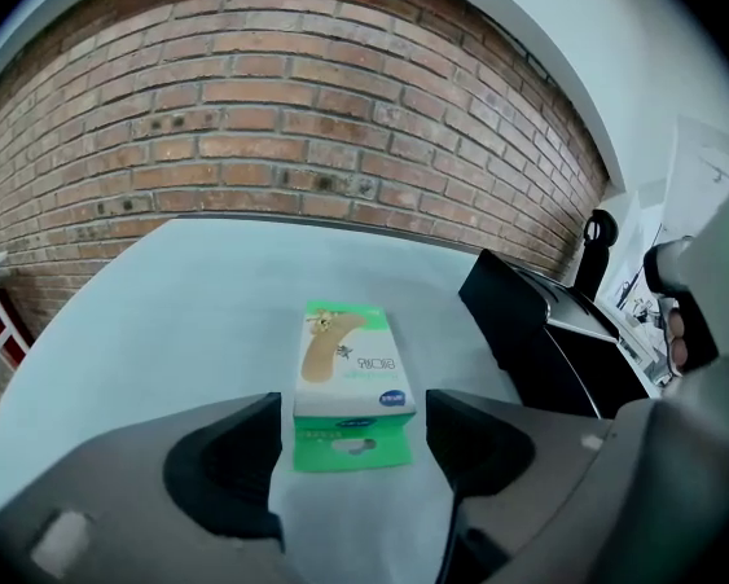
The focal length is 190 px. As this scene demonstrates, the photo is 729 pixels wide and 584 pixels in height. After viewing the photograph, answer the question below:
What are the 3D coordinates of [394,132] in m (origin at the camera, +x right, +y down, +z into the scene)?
(0.072, -0.363, 0.377)

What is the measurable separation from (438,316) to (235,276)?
9.85 inches

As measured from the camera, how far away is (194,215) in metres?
0.340

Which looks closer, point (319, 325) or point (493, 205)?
point (319, 325)

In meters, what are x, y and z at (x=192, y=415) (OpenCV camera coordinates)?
(-0.056, 0.040, 0.044)

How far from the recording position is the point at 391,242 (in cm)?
41.9

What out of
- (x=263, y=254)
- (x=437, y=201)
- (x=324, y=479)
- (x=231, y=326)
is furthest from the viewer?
(x=437, y=201)

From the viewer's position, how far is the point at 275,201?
1.309 feet

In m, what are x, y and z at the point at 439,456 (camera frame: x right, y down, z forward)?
(0.032, 0.066, 0.063)

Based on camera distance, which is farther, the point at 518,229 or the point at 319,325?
the point at 518,229

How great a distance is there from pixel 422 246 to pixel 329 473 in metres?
0.456

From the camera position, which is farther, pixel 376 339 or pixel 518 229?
pixel 518 229

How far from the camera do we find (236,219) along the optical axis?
0.355 m

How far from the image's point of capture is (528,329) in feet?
0.512

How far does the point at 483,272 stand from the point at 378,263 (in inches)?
6.14

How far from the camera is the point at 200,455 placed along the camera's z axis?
0.030 meters

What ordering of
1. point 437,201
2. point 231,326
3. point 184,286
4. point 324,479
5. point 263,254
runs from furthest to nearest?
point 437,201, point 263,254, point 184,286, point 231,326, point 324,479

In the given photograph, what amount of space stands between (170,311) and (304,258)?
184mm

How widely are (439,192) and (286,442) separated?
0.593 m

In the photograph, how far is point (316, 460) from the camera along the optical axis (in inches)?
3.48

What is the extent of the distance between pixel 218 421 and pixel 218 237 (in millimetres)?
335

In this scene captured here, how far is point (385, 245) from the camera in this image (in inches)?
15.65

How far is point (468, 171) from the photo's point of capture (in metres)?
0.471
